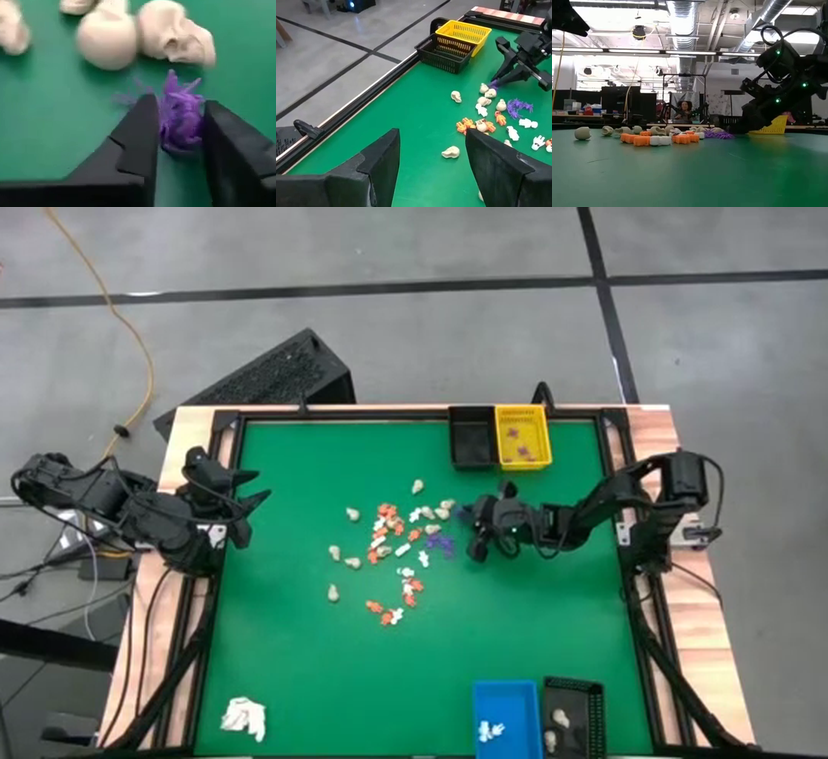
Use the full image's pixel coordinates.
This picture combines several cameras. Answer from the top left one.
(1) What's the actual width across the beige skull at (177, 33)?
Solution: 1.1 in
